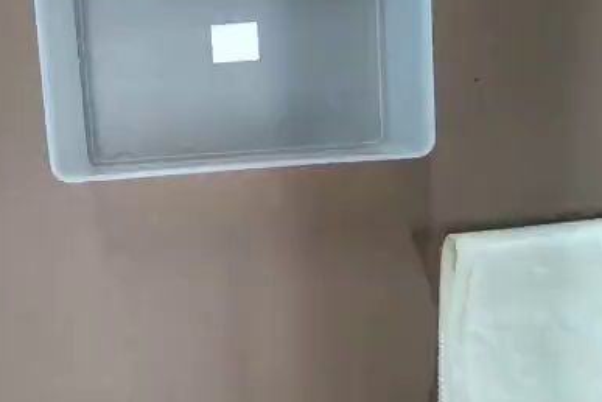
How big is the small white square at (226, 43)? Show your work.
True size ≈ 4.7 cm
Edge pixels: (210, 45), (258, 41)
Size in the image = √((258 - 210)² + (45 - 41)²) = 48 px
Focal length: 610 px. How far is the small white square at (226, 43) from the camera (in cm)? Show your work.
Depth = focal length × true size / size in the image = 610 × 4.7 / 48 = 59.7 cm
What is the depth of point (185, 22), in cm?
58.8
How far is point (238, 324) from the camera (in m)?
0.624
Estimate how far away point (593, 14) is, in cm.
58.4
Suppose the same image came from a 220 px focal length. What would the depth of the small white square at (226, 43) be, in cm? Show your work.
Depth = focal length × true size / size in the image = 220 × 4.7 / 48 = 21.5 cm
